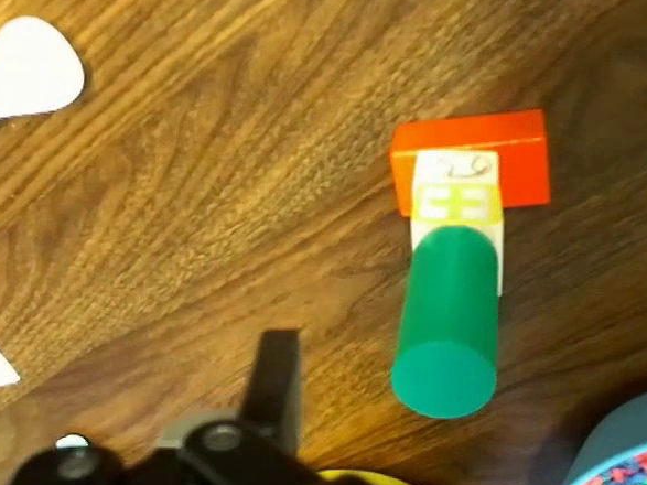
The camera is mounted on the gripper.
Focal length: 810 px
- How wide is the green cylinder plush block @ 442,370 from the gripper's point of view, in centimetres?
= 2.6
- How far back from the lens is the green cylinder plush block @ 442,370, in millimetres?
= 215
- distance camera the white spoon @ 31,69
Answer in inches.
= 13.2
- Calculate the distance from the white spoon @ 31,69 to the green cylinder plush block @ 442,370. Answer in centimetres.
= 22.8
